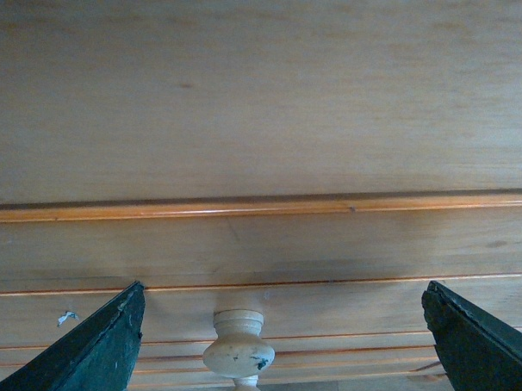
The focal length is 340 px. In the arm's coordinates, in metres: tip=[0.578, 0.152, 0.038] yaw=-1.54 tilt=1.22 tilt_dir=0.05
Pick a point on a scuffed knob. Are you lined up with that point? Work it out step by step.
Scuffed knob: pixel (238, 349)
Going straight down, the gripper lands at: (275, 287)
Error right in the picture ~ -0.011 m
Error up in the picture ~ -0.011 m
Picture right, in the arm's axes = (cos(yaw), sin(yaw)) = (cos(-1.54), sin(-1.54)) = (0.031, -1.000)
Picture up, in the arm's axes = (-sin(yaw), cos(yaw)) = (1.000, 0.031)
Move = error right * picture right + error up * picture up = -0.011 * (0.031, -1.000) + (-0.011) * (1.000, 0.031) = (-0.011, 0.011) m
Goal = tip + move = (0.578, 0.152) + (-0.011, 0.011) = (0.567, 0.163) m
Distance to move = sqrt((-0.011)**2 + 0.011**2) = 0.016 m
Lined up (within 0.02 m)? 0.016 < 0.02, so yes
